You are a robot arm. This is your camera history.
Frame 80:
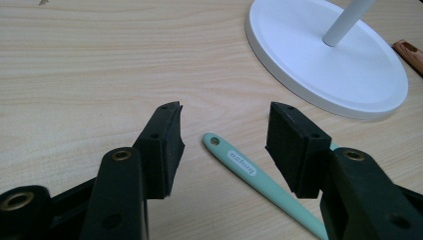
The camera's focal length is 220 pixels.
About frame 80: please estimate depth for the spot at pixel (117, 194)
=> Along the camera's viewing axis, the spot at pixel (117, 194) is 56 mm out.
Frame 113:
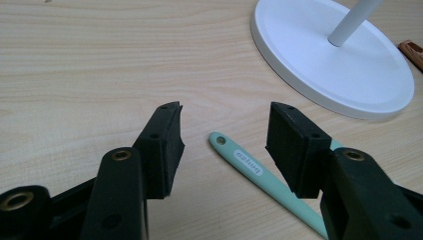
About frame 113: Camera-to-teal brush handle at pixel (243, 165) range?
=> The teal brush handle at pixel (243, 165) appears at a camera distance of 150 mm.
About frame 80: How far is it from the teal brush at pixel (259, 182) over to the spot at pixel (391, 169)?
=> Taking depth into account, the teal brush at pixel (259, 182) and the spot at pixel (391, 169) are 137 mm apart.
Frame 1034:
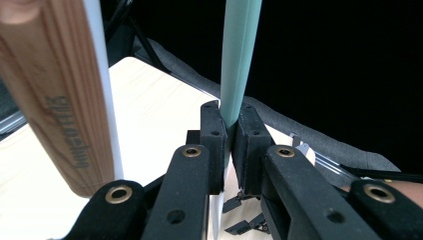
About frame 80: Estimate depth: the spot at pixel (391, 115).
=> The spot at pixel (391, 115) has a depth from the camera of 234 mm.
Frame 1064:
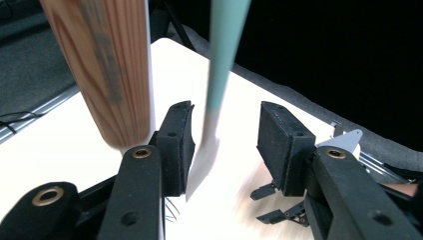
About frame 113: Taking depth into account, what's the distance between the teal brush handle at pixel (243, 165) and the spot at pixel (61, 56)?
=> The distance of the teal brush handle at pixel (243, 165) from the spot at pixel (61, 56) is about 163 mm.
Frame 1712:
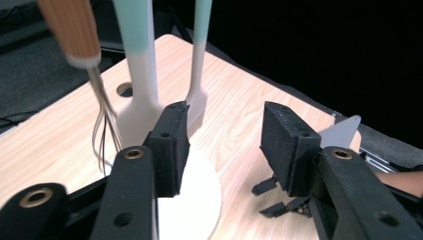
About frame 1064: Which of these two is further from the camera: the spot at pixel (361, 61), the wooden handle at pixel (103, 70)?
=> From the camera's viewpoint, the farther of the spot at pixel (361, 61) and the wooden handle at pixel (103, 70) is the spot at pixel (361, 61).
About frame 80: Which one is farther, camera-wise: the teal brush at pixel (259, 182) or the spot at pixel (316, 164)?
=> Comparing the spot at pixel (316, 164) and the teal brush at pixel (259, 182), the more distant object is the teal brush at pixel (259, 182).
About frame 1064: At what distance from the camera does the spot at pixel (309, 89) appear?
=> The scene depth at the spot at pixel (309, 89) is 1286 mm.
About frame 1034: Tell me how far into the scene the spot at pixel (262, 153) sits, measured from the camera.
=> Judging by eye, the spot at pixel (262, 153) is 83 mm from the camera.
